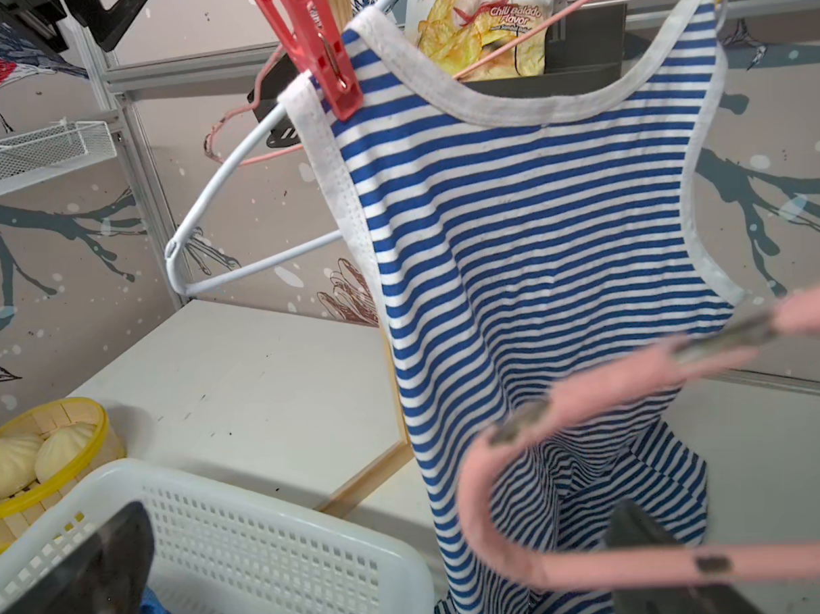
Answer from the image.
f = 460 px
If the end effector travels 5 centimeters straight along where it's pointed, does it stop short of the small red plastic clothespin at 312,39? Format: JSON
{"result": true}

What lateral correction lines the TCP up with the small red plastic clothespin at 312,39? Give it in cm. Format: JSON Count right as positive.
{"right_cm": -2.4}

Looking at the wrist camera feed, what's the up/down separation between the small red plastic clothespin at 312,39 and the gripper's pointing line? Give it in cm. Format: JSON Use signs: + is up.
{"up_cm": 8.2}

